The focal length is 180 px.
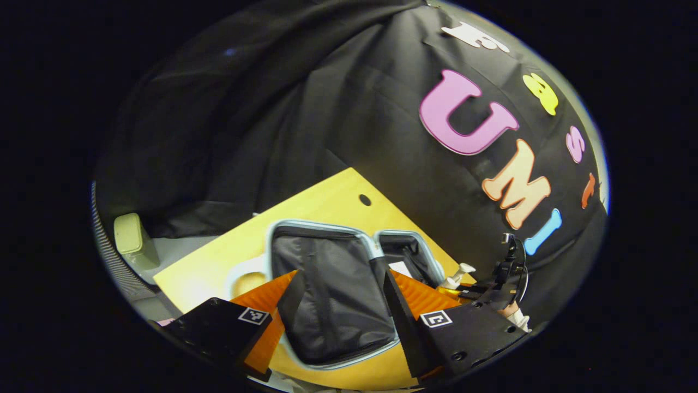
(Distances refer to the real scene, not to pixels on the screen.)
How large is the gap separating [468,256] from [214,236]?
1336mm

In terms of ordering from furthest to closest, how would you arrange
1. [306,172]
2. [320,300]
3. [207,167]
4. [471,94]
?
1. [306,172]
2. [207,167]
3. [471,94]
4. [320,300]

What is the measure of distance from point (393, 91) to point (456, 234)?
0.70 m

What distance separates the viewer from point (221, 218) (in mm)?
756

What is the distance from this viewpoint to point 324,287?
261mm

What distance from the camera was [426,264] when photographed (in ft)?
1.52

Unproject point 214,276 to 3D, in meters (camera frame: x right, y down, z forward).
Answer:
(-0.207, 0.134, 0.185)

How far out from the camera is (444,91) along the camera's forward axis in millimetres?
430

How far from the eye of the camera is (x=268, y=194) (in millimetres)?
916

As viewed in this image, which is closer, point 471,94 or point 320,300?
point 320,300

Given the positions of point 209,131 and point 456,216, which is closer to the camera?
point 209,131

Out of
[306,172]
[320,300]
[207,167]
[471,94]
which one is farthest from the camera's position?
[306,172]

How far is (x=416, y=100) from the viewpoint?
1.628 feet

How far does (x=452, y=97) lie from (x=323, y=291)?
726 millimetres

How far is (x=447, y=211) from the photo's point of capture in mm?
622

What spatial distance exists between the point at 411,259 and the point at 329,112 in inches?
27.54

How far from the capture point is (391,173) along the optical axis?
671mm

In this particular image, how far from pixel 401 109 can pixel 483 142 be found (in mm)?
330

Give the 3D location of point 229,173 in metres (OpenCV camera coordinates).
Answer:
(-0.533, -0.136, 0.639)

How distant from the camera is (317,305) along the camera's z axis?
23.1cm

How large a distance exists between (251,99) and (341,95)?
35.6 cm

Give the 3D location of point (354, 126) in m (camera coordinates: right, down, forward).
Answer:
(0.024, -0.334, 0.645)
